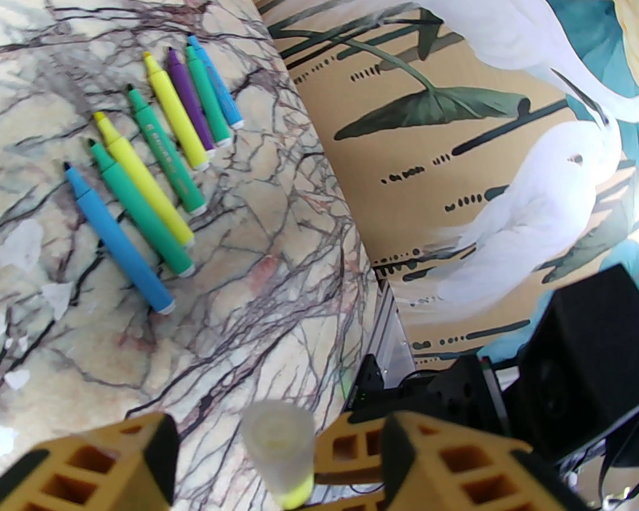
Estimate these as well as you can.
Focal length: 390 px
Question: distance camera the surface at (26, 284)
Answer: 0.16 m.

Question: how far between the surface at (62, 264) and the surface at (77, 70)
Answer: 0.15 m.

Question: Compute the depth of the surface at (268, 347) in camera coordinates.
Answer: 0.35 m.

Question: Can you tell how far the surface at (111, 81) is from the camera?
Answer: 0.24 m.

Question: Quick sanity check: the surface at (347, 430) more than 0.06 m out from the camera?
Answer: Yes.

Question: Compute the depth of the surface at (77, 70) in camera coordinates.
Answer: 0.21 m.

